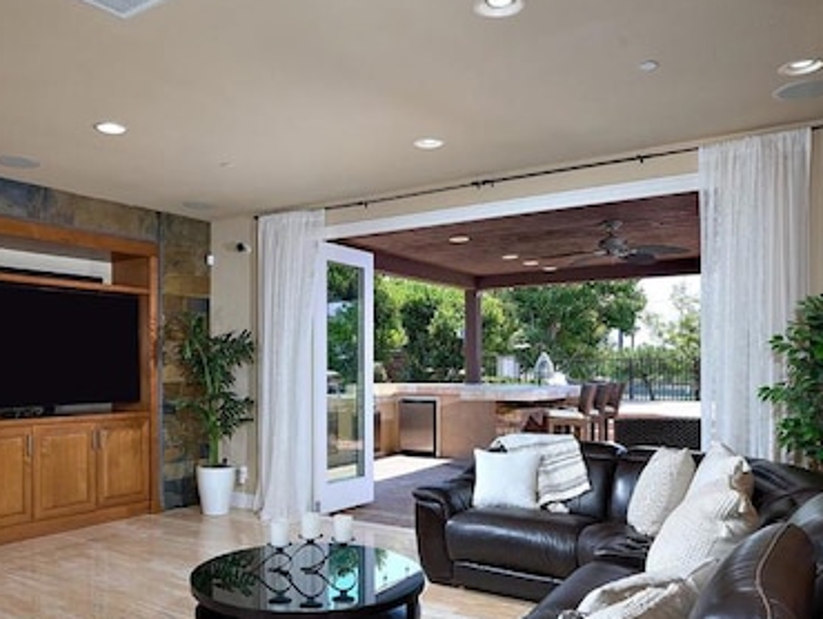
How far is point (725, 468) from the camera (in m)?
3.16
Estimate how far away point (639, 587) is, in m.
1.57
